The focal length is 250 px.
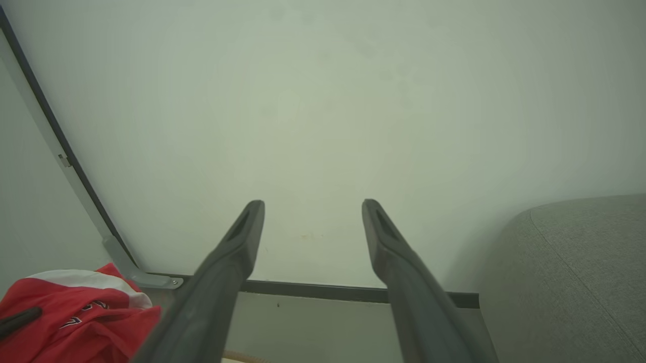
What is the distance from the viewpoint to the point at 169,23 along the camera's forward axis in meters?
0.46

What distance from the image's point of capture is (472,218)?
49.6 centimetres

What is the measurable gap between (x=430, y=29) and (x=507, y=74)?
0.446 ft

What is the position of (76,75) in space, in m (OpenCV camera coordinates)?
(-0.596, -0.295, 0.570)

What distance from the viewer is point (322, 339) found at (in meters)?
0.60

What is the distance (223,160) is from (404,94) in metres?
0.41

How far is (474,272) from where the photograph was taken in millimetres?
553

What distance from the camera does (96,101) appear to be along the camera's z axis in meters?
0.59

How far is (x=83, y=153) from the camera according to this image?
2.240 ft

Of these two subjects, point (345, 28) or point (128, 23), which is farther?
point (128, 23)

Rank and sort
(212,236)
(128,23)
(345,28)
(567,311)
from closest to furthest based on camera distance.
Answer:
(567,311) → (345,28) → (128,23) → (212,236)

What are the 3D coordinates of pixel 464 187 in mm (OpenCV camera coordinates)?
(261, -22, 472)

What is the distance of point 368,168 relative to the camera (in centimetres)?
50.2

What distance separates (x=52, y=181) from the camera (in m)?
0.64

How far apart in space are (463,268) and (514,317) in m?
0.21

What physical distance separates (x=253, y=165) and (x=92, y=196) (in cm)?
57.0

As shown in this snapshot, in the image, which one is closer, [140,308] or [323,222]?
[140,308]

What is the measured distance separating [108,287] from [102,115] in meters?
0.54

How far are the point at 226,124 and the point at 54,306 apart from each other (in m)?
0.41

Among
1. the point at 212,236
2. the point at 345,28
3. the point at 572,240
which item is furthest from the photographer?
the point at 212,236

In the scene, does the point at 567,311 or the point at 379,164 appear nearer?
the point at 567,311

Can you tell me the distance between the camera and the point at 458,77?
1.291ft

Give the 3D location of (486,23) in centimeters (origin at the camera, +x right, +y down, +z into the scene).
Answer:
(23.1, -25.2, 35.3)
